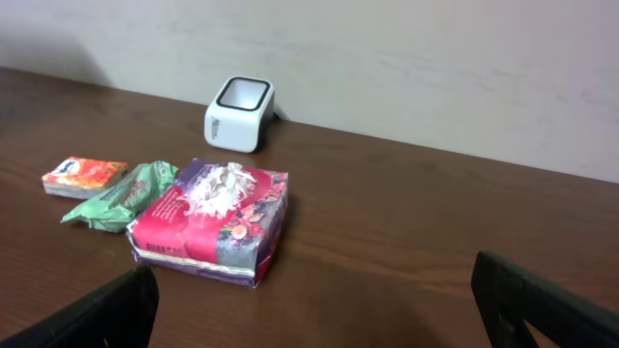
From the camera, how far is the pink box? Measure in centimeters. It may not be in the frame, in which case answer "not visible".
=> about 27.2 centimetres
